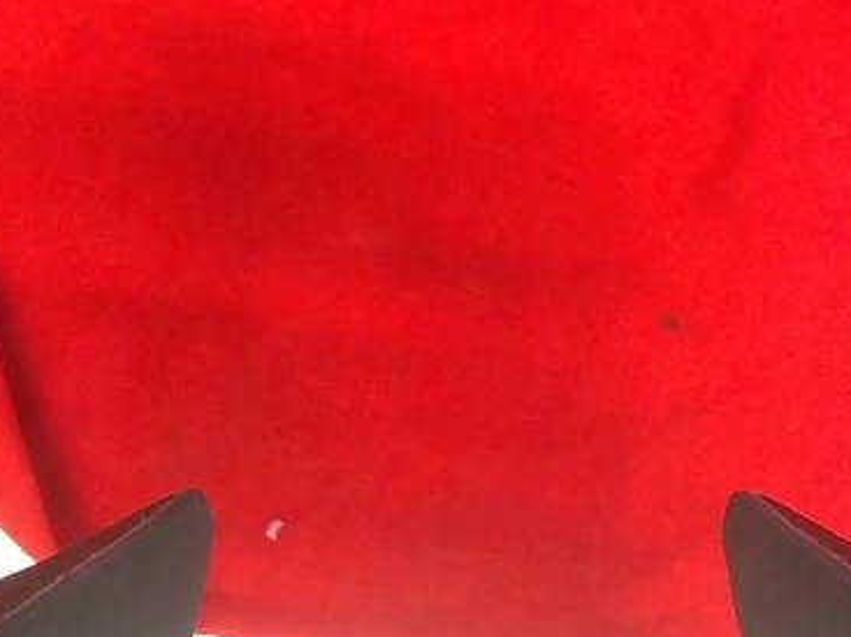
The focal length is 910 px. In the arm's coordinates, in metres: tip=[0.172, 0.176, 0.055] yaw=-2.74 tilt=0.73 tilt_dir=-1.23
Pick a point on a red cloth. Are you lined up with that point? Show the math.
Red cloth: at (474, 207)
Going straight down, the gripper lands at: (451, 456)
Gap right in the picture ~ 0.005 m
Gap up in the picture ~ 0.053 m
Picture right, in the arm's axes = (cos(yaw), sin(yaw)) = (cos(-2.74), sin(-2.74)) = (-0.920, -0.391)
Picture up, in the arm's axes = (-sin(yaw), cos(yaw)) = (0.391, -0.920)
Move = gap right * picture right + gap up * picture up = 0.005 * (-0.920, -0.391) + 0.053 * (0.391, -0.920) = (0.016, -0.051) m
Target = tip + move = (0.172, 0.176) + (0.016, -0.051) = (0.188, 0.125) m
Distance to move = sqrt(0.016**2 + (-0.051)**2) = 0.053 m
Lined up (within 0.02 m)? 0.053 >= 0.02, so no
